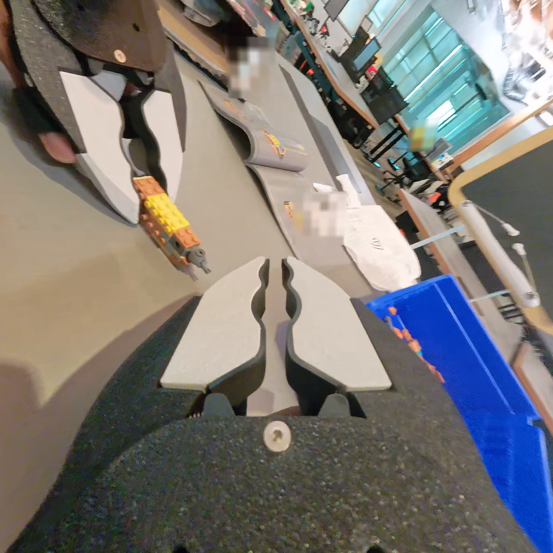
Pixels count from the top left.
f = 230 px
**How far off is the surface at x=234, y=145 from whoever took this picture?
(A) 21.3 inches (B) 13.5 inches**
(B) 13.5 inches

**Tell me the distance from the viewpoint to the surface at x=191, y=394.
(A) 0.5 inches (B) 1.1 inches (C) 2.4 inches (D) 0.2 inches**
(C) 2.4 inches

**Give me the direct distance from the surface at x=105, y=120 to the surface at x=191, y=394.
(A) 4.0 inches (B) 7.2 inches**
(B) 7.2 inches

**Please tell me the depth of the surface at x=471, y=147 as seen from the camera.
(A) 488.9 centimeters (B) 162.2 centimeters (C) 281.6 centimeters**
(A) 488.9 centimeters

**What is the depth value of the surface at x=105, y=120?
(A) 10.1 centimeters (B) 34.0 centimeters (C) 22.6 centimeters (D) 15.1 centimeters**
(D) 15.1 centimeters

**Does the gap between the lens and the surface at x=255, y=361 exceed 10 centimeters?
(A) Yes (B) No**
(B) No

